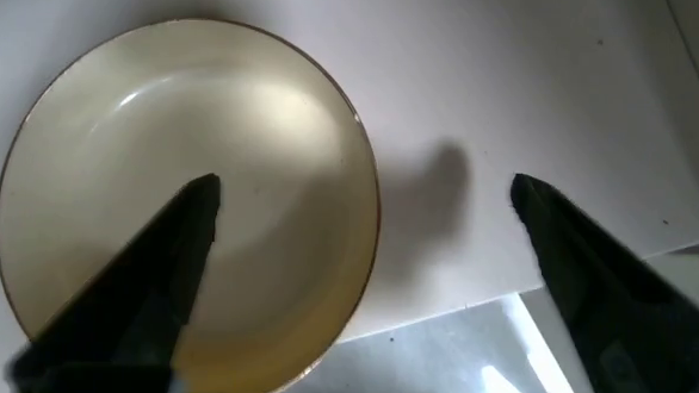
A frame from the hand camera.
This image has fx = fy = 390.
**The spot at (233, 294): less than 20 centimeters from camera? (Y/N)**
Y

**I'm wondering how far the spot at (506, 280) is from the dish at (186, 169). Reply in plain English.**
Roughly 14.4 centimeters in a straight line.

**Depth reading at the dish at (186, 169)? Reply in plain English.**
It's 16.8 centimeters away.

